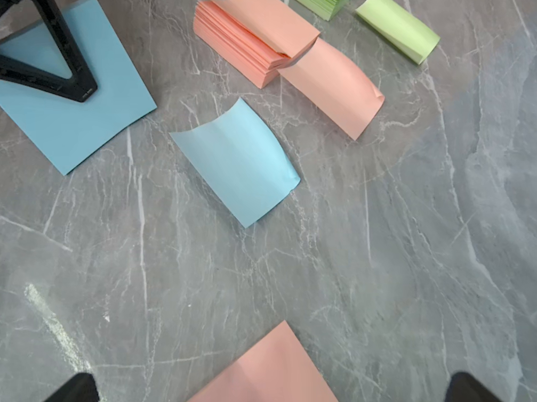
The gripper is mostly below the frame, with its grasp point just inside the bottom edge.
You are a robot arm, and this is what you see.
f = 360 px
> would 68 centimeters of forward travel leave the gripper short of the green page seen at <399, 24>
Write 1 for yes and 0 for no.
0
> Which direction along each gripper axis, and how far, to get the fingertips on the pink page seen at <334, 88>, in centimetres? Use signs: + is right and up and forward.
[4.8, 2.4, 23.6]
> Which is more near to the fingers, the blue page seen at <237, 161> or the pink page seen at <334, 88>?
blue page
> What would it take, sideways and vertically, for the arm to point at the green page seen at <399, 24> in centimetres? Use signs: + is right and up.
[10.8, 6.7]
